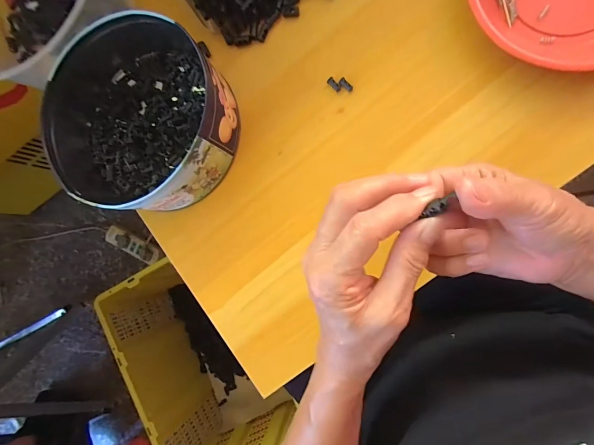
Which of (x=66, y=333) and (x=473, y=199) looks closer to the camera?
(x=473, y=199)

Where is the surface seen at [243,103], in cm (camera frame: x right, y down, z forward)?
(-6.2, -13.7, 36.7)

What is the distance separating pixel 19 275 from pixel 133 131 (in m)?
1.015

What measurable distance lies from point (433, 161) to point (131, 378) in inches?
30.59

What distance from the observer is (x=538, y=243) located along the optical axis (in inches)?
7.70

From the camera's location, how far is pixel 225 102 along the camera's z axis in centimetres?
33.4

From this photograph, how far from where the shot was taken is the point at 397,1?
33.6 cm

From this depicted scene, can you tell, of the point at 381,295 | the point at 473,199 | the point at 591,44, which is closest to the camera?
the point at 473,199

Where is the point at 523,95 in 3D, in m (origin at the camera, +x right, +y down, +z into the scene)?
(0.226, -0.126, 0.315)

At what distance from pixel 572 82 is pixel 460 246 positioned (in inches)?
9.66

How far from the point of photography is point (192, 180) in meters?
0.327

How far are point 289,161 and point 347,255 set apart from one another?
20.3cm

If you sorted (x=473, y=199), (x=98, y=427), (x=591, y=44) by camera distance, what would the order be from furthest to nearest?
(x=98, y=427)
(x=591, y=44)
(x=473, y=199)

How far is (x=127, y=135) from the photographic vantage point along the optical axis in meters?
0.377

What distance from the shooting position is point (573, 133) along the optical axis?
0.308 metres

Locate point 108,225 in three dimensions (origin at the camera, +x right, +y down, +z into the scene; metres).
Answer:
(-0.594, 0.010, 1.008)

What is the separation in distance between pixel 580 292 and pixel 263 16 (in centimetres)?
39.1

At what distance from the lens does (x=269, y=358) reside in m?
0.355

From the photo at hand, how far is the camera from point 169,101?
14.87 inches

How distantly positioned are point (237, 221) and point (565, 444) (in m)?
0.314

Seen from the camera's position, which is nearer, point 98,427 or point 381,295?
point 381,295

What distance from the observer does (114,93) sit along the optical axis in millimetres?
389
